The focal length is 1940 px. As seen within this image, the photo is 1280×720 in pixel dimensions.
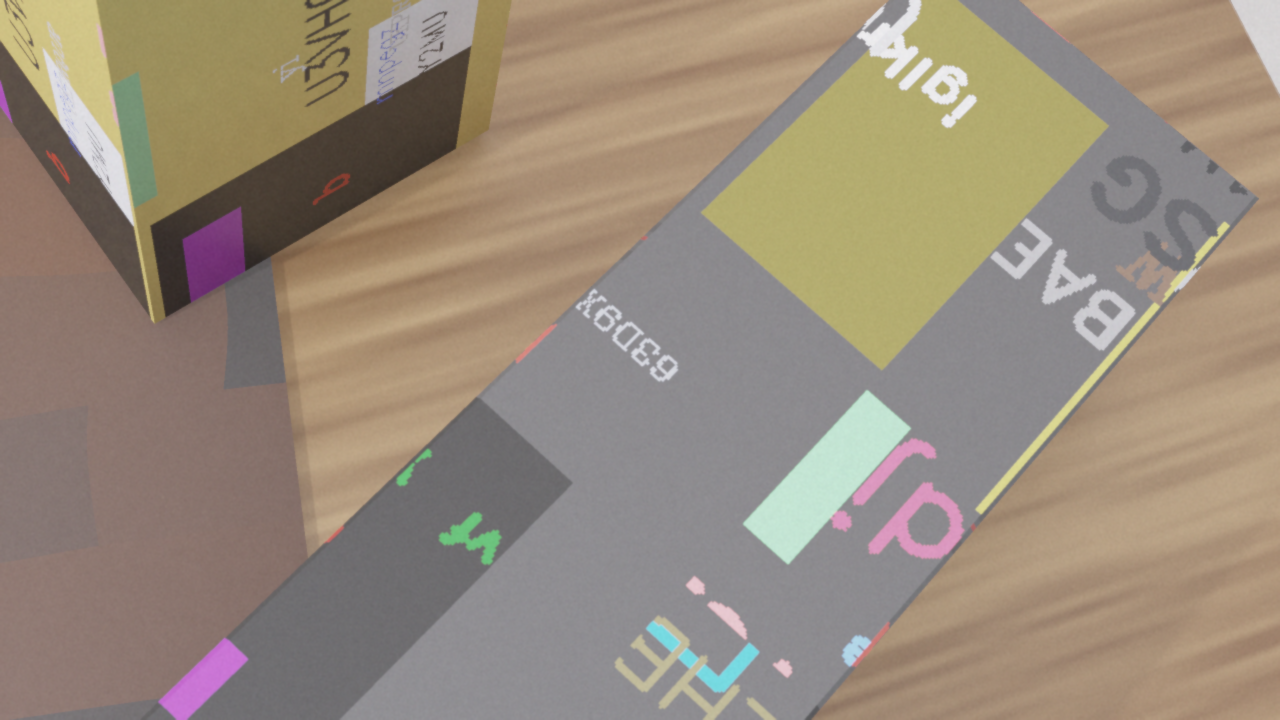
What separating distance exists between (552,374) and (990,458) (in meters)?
0.068

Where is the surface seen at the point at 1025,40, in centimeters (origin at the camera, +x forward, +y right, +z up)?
(32.4, 6.4, 5.3)

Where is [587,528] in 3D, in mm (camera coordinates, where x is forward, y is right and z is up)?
(280, -8, -24)

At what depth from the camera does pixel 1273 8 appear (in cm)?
150.7

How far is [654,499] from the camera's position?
0.929 feet

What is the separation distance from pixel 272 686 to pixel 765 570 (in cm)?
7.2

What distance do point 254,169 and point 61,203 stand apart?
54mm

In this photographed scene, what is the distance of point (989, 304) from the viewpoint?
30.4 centimetres

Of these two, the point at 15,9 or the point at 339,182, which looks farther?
the point at 339,182

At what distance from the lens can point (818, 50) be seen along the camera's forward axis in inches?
15.65

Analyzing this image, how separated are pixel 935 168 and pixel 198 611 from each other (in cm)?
14.5

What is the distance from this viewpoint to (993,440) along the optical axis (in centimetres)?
29.5

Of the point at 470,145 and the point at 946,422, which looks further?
the point at 470,145

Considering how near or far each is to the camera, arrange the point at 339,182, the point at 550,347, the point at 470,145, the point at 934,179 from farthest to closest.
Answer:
the point at 470,145 > the point at 339,182 > the point at 934,179 > the point at 550,347

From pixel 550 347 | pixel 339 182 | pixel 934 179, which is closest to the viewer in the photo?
pixel 550 347

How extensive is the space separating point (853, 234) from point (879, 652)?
87mm

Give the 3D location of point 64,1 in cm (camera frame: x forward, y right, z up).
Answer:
(26.8, -7.9, 4.9)

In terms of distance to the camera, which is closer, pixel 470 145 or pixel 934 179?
pixel 934 179

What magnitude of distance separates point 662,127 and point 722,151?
0.013 meters

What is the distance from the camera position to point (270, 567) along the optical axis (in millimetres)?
337

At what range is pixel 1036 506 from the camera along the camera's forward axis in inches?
14.44

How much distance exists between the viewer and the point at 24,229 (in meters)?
0.354

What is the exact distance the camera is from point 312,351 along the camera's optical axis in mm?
356
